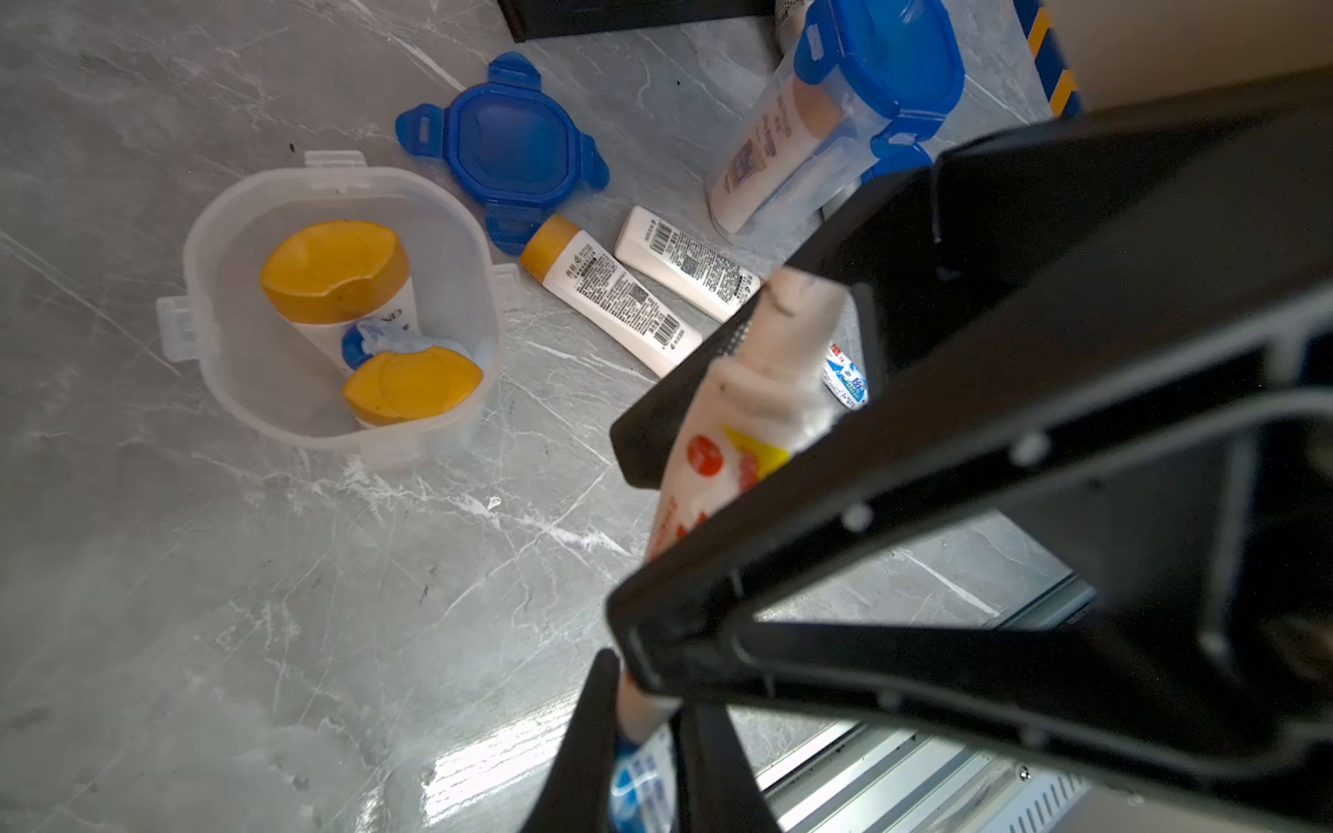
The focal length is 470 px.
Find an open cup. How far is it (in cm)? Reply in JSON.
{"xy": [196, 289], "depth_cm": 12.3}
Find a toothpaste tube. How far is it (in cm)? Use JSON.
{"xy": [722, 448], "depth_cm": 7.3}
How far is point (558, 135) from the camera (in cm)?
30.3
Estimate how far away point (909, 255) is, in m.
0.091
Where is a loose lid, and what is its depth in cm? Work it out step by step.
Pixel: (505, 145)
Endpoints: (458, 95), (553, 212)
Apparent size = √((553 − 458)² + (212 − 95)²) = 151 px
Actual size ≈ 8.9 cm
Distance from the camera = focal length × actual size ÷ apparent size = 470 × 8.9 ÷ 151 = 27.7 cm
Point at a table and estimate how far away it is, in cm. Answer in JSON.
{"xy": [253, 614], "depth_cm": 21.8}
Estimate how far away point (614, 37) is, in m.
0.347
